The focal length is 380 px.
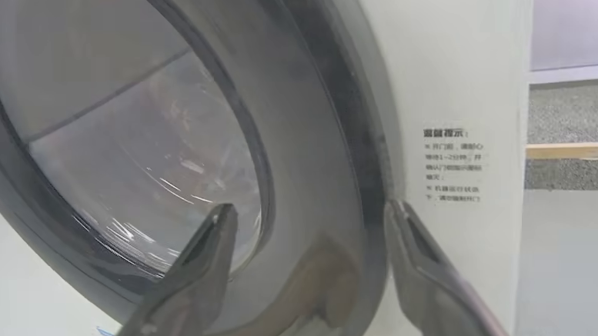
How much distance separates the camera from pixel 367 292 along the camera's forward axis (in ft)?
0.753

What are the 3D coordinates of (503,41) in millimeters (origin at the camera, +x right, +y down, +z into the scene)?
(93, -57, 167)

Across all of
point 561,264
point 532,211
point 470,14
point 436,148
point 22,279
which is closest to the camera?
point 470,14

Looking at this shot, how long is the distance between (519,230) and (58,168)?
0.437 m

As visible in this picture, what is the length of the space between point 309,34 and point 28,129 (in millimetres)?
367

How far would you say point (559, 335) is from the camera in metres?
0.561

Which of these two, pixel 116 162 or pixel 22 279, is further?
pixel 22 279

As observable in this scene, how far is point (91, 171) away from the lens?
41.4 centimetres

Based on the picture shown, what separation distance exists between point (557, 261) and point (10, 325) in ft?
4.071

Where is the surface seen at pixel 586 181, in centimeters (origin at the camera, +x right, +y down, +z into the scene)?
(63.0, 2.9, 80.6)

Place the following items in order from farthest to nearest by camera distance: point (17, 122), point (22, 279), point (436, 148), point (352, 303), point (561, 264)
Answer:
point (22, 279), point (561, 264), point (17, 122), point (352, 303), point (436, 148)

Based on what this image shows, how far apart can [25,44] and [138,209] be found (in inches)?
7.51

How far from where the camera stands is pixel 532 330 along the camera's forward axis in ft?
1.905

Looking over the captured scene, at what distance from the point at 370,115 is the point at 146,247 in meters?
0.338

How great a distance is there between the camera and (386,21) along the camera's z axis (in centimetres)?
18.4

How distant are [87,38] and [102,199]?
0.600 ft

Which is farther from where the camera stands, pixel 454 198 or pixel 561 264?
pixel 561 264

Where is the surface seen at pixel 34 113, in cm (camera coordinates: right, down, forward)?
(-26.7, -5.5, 38.2)

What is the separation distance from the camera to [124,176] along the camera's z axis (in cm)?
41.0

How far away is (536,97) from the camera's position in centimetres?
94.2

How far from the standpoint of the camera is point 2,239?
4.497 feet

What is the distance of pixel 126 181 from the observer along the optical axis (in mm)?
413

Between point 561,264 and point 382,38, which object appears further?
point 561,264
